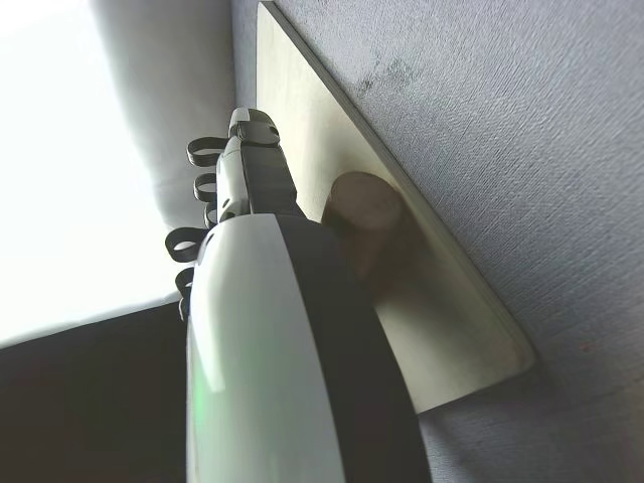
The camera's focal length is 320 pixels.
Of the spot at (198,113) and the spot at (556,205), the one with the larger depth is the spot at (198,113).
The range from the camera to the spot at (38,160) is 28.6 centimetres.
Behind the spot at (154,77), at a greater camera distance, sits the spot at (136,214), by 10.5 centimetres.
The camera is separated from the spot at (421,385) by 14.2 centimetres.
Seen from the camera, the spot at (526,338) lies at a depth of 9.4 centimetres.
